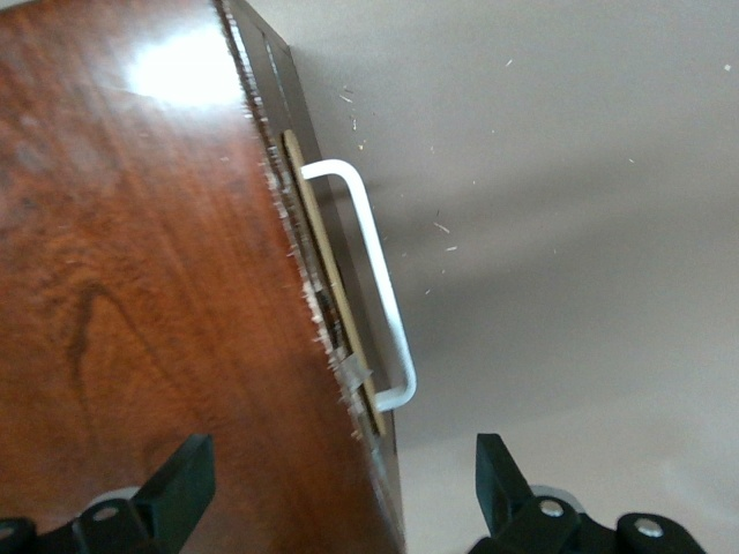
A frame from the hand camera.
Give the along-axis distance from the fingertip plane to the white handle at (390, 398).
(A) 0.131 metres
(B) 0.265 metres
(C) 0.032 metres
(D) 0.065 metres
(A)
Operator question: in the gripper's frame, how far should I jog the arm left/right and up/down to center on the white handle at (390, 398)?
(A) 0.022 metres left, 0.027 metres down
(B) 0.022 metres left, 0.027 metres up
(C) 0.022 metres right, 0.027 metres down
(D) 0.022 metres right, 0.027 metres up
(C)
